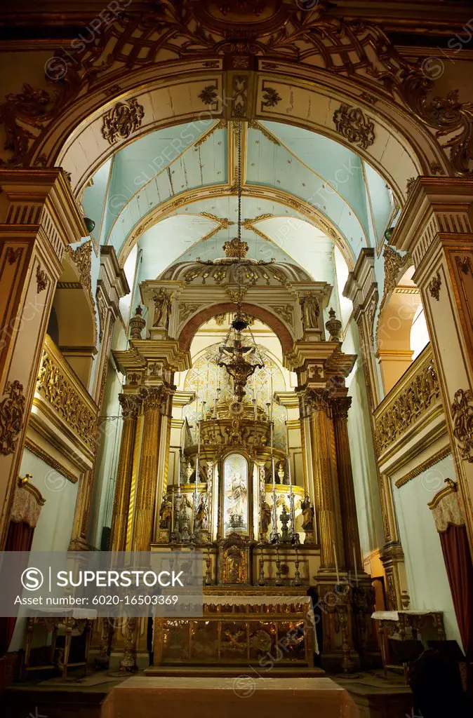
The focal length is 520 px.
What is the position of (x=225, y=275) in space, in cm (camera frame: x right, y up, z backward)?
(-28, 212, -1335)

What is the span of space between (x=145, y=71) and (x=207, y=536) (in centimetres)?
827

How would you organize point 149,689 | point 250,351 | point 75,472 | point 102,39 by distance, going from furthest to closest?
point 250,351 > point 75,472 > point 102,39 > point 149,689

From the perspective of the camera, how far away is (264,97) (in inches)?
291

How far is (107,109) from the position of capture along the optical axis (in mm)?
6660

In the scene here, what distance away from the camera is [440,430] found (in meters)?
6.81

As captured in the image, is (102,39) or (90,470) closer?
(102,39)

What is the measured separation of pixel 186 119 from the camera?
24.8ft

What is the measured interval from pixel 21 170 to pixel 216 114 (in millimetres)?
3126

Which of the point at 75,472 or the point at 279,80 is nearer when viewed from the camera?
the point at 279,80

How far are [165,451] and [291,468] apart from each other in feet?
12.5

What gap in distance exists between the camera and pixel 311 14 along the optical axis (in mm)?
6984

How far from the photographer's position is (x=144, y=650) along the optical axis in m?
8.92

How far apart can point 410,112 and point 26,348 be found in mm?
5378

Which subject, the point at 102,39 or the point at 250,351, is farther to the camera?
the point at 250,351

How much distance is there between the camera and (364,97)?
6797 millimetres

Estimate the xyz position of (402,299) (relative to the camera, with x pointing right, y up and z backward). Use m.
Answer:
(2.88, 1.04, -9.09)

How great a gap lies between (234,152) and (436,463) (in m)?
7.28

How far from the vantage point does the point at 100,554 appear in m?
9.96

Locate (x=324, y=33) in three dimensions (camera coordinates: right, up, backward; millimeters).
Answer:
(1180, 4369, -7023)

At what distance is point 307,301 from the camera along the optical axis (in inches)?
493

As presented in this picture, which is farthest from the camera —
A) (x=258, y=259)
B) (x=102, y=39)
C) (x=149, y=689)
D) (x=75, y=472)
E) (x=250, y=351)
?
(x=258, y=259)

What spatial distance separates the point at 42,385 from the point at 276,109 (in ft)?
16.8
